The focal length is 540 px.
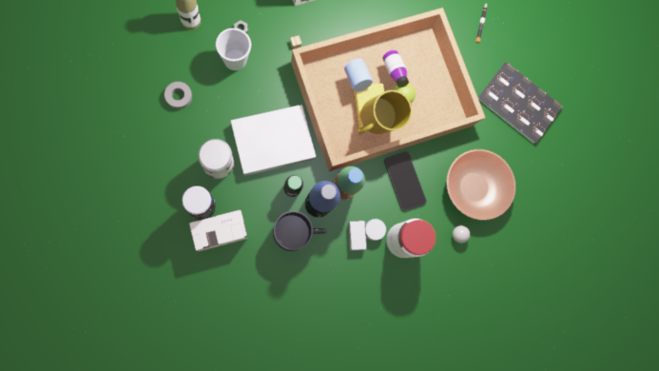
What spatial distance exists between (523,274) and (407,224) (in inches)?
14.74

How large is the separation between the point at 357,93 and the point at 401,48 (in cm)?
19.3

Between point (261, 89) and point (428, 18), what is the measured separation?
45.9cm

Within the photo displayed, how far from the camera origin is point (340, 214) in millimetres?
1339

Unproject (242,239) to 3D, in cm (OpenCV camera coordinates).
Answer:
(-20.4, 12.6, 127.8)

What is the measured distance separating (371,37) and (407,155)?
0.31m

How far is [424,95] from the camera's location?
55.61 inches

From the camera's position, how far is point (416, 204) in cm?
135.9

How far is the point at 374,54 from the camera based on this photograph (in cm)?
141.2

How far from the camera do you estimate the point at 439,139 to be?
140.2cm

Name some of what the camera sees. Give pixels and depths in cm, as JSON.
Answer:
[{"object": "mug", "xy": [386, 111], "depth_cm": 134.4}, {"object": "bottle", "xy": [349, 182], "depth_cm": 119.6}]

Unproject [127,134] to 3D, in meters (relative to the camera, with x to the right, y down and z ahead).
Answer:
(-0.487, -0.123, 1.302)

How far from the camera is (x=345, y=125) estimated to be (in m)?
1.37

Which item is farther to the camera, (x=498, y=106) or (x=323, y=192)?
(x=498, y=106)

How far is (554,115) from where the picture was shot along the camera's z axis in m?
1.44

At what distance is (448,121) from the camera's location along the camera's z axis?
55.50 inches
